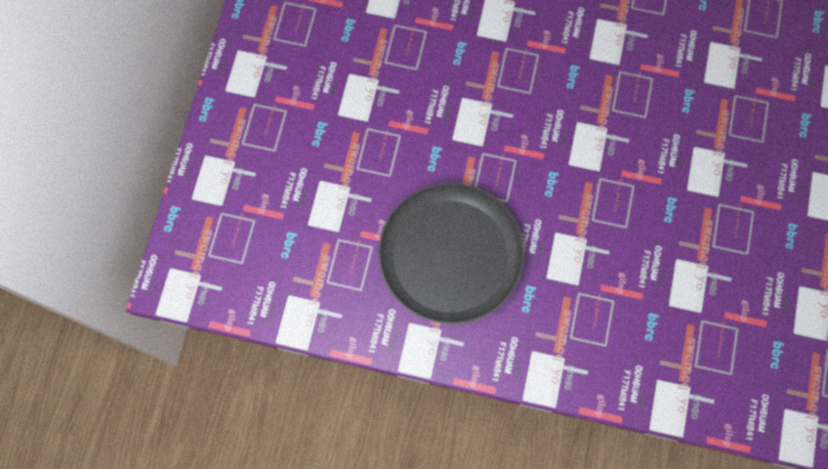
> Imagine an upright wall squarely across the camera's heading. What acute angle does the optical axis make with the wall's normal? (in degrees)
75°
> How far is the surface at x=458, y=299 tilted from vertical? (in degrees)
90°
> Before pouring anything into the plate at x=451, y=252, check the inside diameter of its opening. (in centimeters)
18 cm
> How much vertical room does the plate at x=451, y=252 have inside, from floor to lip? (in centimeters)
2 cm
